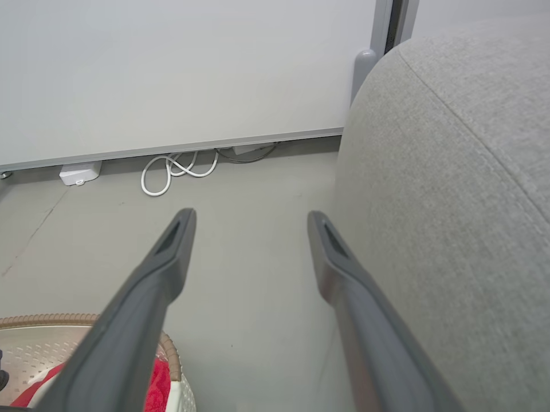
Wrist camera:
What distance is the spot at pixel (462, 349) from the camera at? Roughly 13.2 cm.
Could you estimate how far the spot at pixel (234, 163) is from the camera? Roughly 72.7 cm.
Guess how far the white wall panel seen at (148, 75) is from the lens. Roughly 54.3 cm.
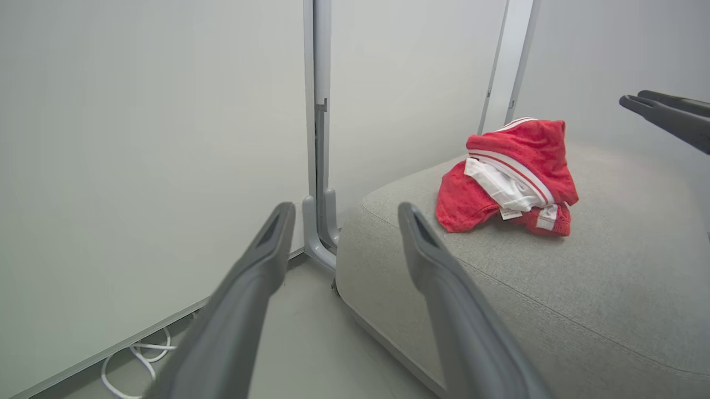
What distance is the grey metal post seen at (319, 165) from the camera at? Roughly 77.9 cm.
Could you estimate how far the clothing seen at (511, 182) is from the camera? Roughly 39.6 cm.
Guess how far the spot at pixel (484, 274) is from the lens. Roughly 36.6 cm.
